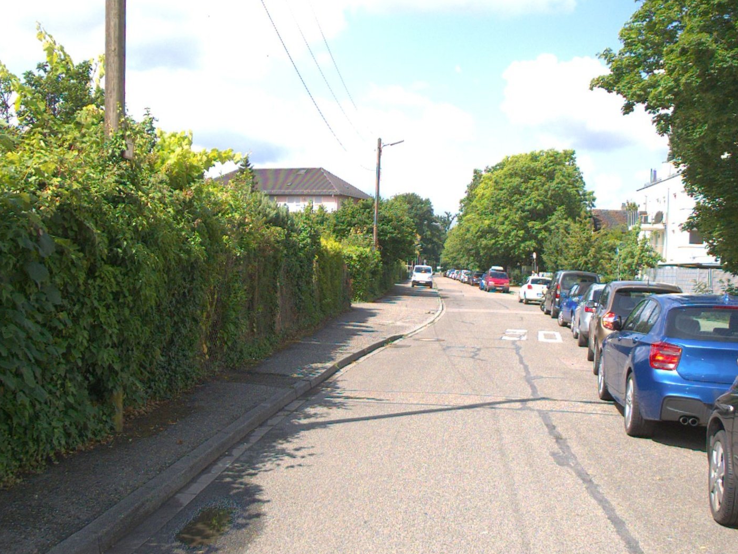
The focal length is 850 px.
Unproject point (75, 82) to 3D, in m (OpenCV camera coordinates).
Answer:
(-3.00, -1.90, 8.57)

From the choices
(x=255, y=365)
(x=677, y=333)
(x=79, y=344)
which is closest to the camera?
(x=79, y=344)

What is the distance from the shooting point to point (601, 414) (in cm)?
1007

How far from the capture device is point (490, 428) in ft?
28.8

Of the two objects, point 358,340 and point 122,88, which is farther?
point 358,340

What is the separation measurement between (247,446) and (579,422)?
3.75m

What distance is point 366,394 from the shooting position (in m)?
11.0

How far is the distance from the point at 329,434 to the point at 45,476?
3.18m

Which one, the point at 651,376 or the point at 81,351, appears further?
the point at 651,376

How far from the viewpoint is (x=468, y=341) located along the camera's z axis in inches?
794

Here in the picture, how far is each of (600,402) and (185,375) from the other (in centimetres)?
528

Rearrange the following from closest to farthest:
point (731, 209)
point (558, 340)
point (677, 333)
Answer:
point (677, 333), point (558, 340), point (731, 209)

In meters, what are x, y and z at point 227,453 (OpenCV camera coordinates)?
(-1.19, 1.42, 7.14)

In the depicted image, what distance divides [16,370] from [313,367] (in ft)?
25.6

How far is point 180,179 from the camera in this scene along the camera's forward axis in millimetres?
8854

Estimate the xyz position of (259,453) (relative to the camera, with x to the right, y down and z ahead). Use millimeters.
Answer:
(-939, 1442, 7288)

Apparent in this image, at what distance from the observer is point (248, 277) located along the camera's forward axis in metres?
13.0

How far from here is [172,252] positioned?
7693mm

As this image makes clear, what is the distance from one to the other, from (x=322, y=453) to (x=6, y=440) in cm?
273

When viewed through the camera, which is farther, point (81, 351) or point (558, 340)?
point (558, 340)

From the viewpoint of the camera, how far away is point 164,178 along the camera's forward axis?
7.88 metres

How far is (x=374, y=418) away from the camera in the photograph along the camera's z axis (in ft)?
29.9

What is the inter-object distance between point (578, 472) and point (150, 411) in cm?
400
